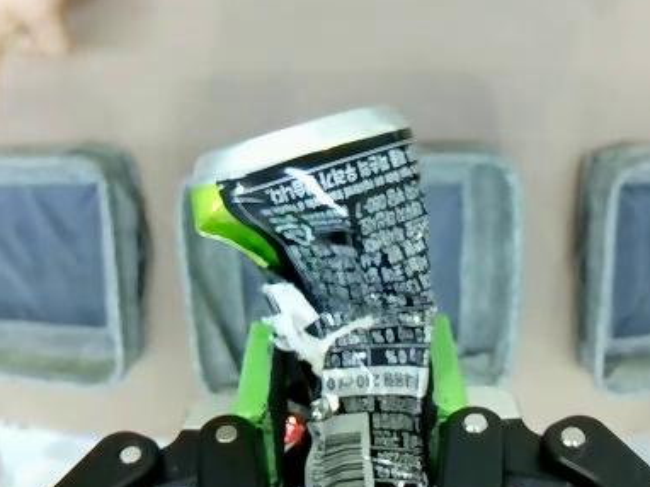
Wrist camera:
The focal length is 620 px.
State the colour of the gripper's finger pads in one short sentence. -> The gripper's finger pads are bright green.
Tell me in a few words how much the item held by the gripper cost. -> Can't tell from the photo.
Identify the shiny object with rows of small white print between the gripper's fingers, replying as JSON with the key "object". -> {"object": "crumpled packet"}
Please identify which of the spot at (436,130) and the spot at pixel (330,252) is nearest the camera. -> The spot at pixel (330,252).
